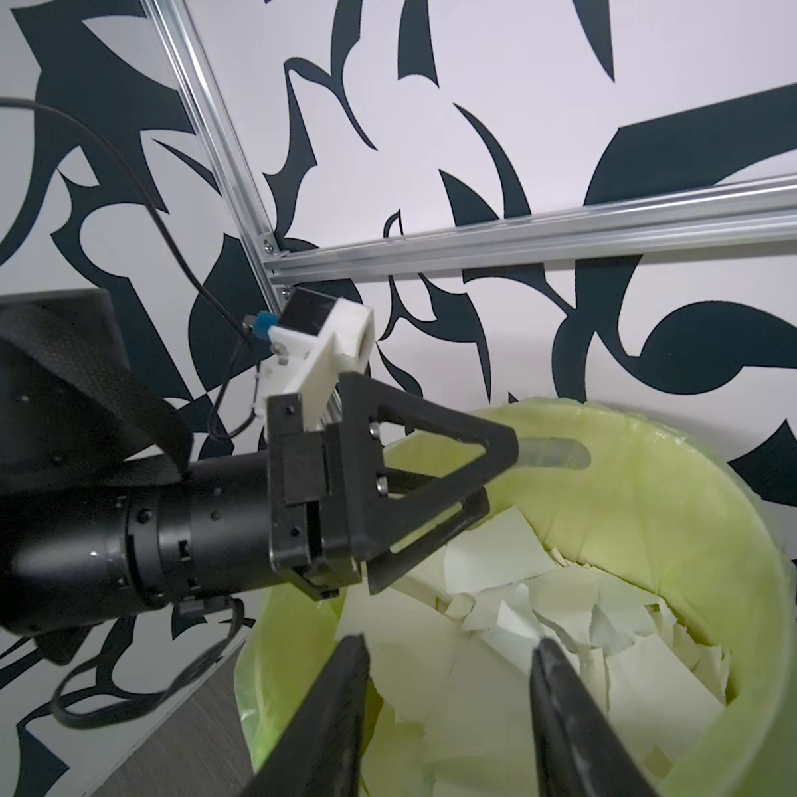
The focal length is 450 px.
**Question:** For alignment with the green-lined bin seen at <710, 496>, what lateral step should the arm take? I need it in centimeters. Round it.
**Answer:** Roughly 15 centimetres right.

**Question:** Could you estimate how far the takeout receipts seen at <545, 607> is from the fingertips of the gripper? I need it in centimeters. Round it.
**Answer:** The gap is 26 centimetres.

**Question:** Determine the axial distance between the fingertips and the green-lined bin seen at <710, 496>. I need it in centimeters. Round it.
**Answer:** Roughly 15 centimetres.

